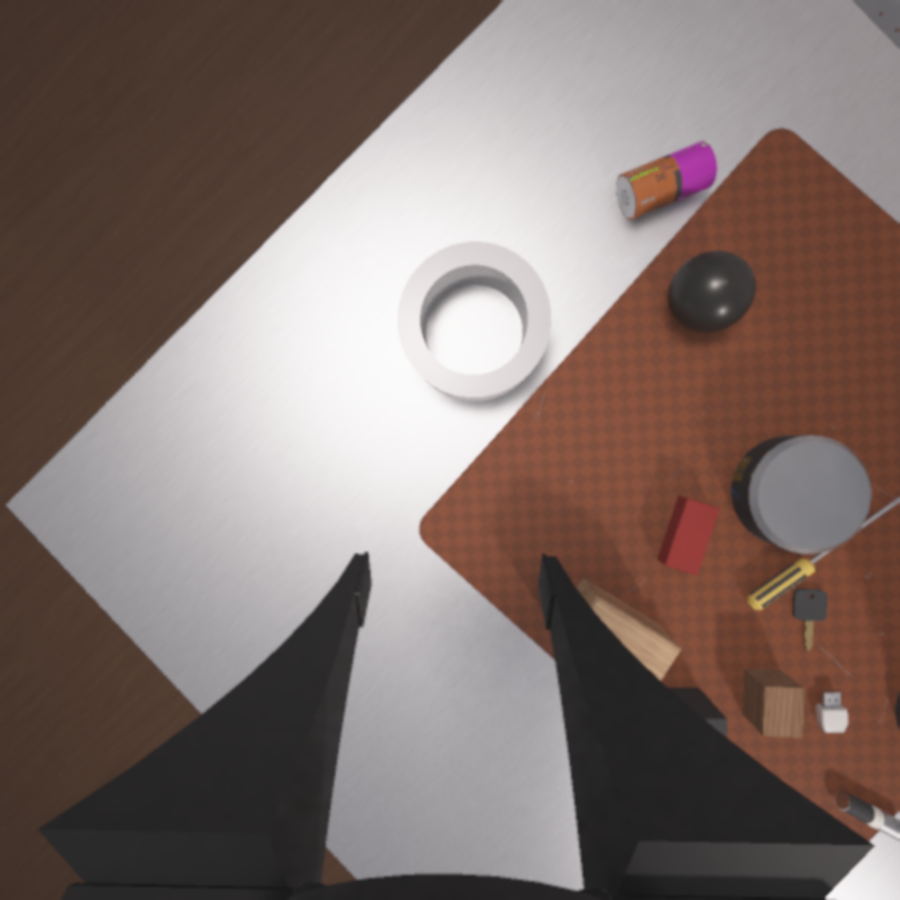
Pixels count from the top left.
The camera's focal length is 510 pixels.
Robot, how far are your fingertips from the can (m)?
Around 0.334 metres

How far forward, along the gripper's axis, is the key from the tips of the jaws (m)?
Around 0.178 metres

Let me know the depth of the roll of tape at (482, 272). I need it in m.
Around 0.369 metres

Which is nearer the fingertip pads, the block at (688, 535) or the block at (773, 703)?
The block at (688, 535)

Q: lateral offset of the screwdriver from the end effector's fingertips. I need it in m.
Right by 0.256 metres

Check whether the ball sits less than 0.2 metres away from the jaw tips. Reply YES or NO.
NO

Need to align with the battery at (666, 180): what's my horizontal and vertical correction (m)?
Right by 0.147 metres, up by 0.075 metres

